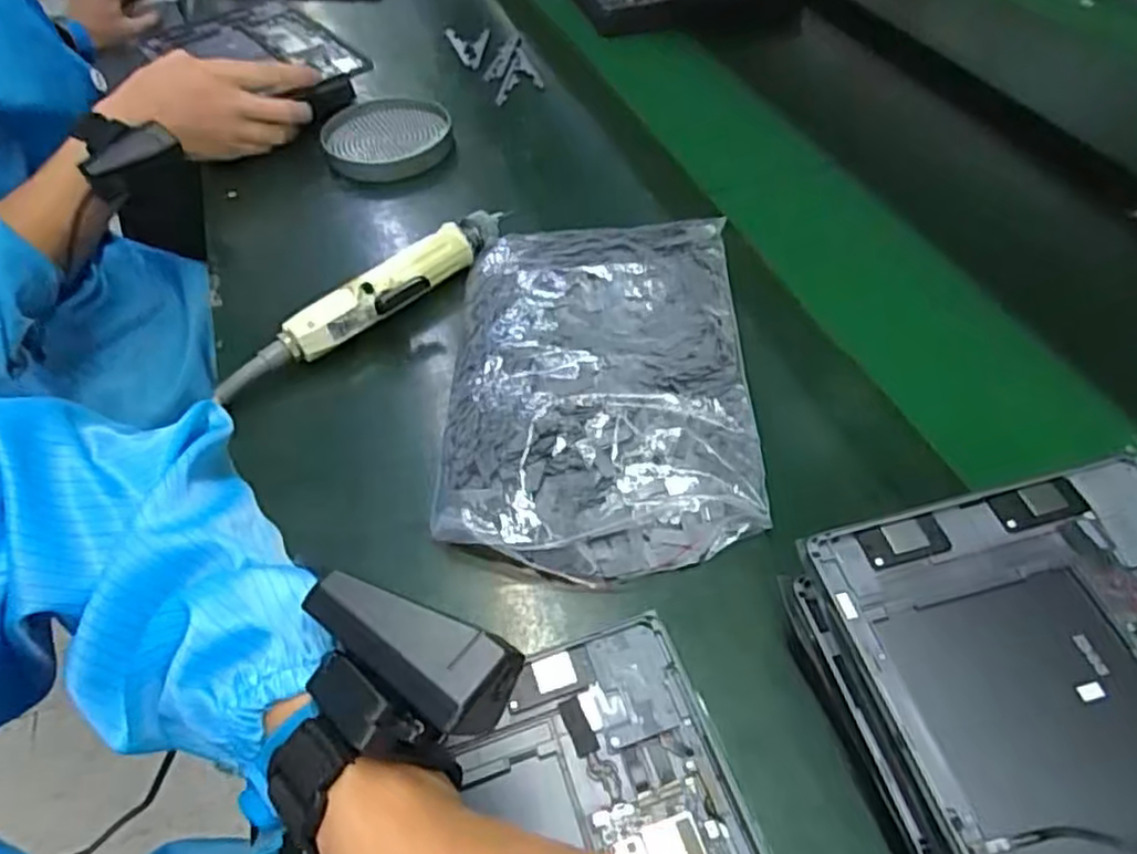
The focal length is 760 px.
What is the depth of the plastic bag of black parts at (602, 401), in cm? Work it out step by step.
Endpoints: (602, 229), (602, 586)
Real size ≈ 22.2 cm
Apparent size = 586 - 229 = 357 px
Depth = focal length · real size / apparent size = 760 · 22.2 / 357 = 47.3 cm
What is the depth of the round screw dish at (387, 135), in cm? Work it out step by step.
Endpoints: (321, 146), (452, 134)
Real size ≈ 12.0 cm
Apparent size = √((452 - 321)² + (146 - 134)²) = 132 px
Depth = focal length · real size / apparent size = 760 · 12.0 / 132 = 69.1 cm
